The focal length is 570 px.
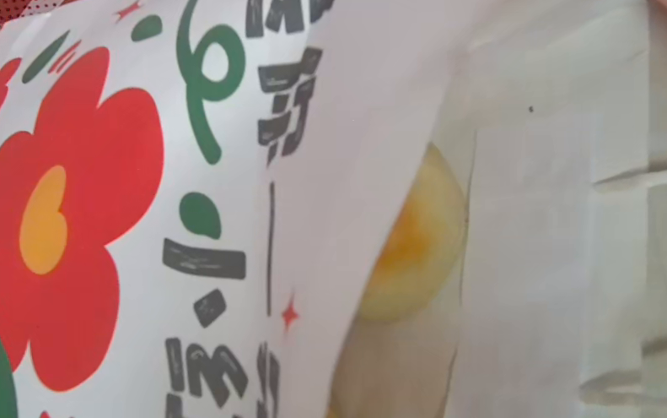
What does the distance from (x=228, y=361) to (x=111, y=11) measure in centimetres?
11.9

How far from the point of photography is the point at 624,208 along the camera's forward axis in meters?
0.204

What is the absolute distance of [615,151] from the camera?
210 millimetres

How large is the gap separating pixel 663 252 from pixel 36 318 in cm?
19.5

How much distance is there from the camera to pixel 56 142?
0.554 ft

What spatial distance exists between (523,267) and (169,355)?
0.139 m

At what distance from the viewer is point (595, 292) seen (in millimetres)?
201

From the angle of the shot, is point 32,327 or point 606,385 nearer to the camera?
point 32,327

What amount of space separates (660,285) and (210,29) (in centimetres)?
15.6

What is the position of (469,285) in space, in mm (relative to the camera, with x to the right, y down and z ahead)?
(50, 28, 224)

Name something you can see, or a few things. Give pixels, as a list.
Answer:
- pale bun (410, 243)

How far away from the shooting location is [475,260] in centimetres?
22.5

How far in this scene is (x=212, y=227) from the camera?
125 mm

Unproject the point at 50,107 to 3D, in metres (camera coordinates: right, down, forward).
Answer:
(-0.093, -0.031, 0.176)

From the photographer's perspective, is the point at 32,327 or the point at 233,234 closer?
the point at 233,234

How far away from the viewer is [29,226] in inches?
6.60

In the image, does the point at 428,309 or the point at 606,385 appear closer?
the point at 606,385

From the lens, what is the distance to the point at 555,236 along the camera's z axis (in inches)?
8.37
